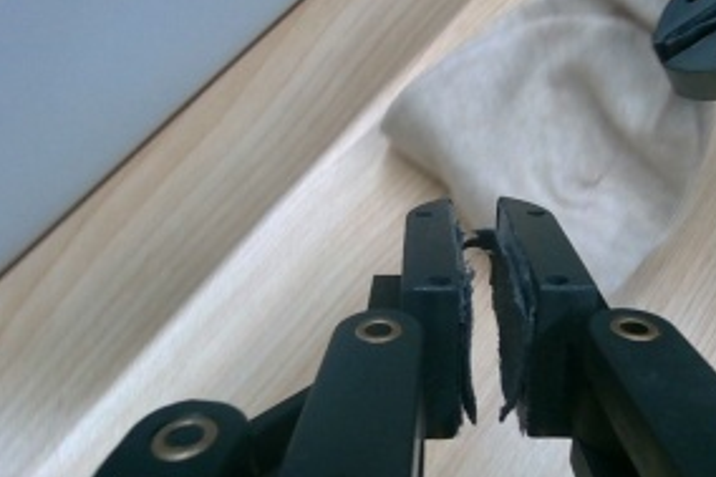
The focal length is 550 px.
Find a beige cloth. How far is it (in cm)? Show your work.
Location: (545, 119)
Opposite edges: (489, 31), (669, 218)
Apparent size = √((669 - 489)² + (218 - 31)²) = 260 px
True size ≈ 8.6 cm
Distance from the camera = focal length · true size / apparent size = 550 · 8.6 / 260 = 18.2 cm
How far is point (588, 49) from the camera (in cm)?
17.9
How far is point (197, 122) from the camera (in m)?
0.18
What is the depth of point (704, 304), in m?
0.18
